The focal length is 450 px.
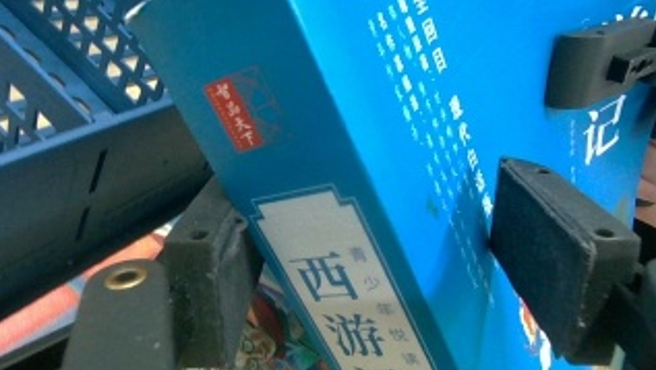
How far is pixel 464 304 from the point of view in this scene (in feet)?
0.321

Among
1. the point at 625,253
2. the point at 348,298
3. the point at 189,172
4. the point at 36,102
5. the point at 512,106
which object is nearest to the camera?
the point at 625,253

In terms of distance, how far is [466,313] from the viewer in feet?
0.327

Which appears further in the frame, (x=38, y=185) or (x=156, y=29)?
(x=38, y=185)

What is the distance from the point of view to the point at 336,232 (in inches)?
3.06

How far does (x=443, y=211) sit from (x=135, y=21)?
2.84 inches

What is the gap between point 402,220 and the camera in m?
0.085

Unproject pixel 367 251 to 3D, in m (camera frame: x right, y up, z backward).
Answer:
(0.007, -0.011, -0.077)

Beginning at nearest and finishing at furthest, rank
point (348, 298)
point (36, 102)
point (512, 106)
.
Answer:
point (348, 298), point (512, 106), point (36, 102)

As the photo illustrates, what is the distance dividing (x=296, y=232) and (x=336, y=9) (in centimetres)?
3.9

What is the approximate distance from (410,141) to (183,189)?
19.9 cm

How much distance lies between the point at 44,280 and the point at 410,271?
0.186 m

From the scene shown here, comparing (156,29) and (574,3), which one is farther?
(574,3)

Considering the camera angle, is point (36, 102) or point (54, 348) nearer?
point (54, 348)

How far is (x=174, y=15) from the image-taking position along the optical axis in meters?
0.077

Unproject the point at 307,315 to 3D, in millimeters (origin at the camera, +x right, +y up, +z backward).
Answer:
(-4, -26, -92)

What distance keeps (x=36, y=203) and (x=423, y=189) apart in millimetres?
136

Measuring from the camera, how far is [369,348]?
90 millimetres

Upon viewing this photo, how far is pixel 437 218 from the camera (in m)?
0.096

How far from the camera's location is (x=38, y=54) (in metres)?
0.283

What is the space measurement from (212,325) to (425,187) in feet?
0.159

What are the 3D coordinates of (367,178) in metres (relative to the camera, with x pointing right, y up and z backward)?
(0.006, 0.001, -0.073)

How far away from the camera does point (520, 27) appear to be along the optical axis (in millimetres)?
122
